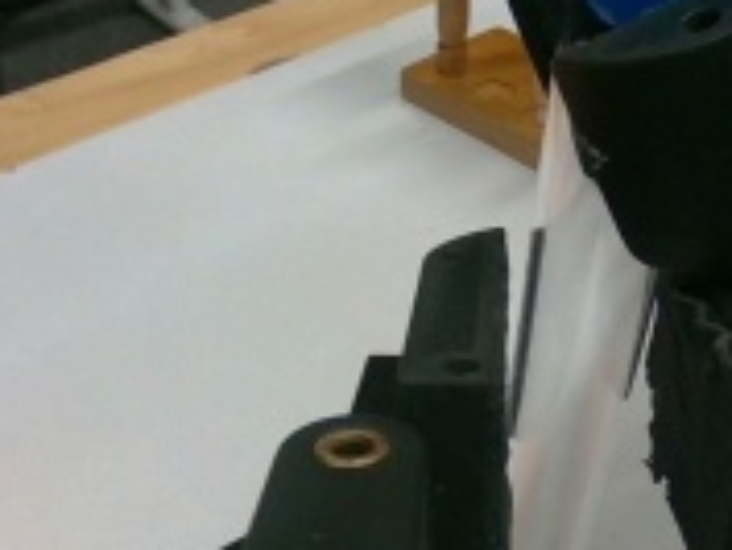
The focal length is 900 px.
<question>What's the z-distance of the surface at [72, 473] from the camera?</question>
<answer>275 mm</answer>
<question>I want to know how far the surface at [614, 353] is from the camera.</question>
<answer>84 mm</answer>
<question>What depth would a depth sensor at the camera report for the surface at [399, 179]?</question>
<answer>377 mm</answer>
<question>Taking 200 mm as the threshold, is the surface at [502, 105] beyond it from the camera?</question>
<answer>Yes</answer>
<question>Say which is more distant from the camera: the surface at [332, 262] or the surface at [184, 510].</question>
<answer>The surface at [332, 262]</answer>
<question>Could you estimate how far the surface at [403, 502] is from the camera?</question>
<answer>64 mm</answer>
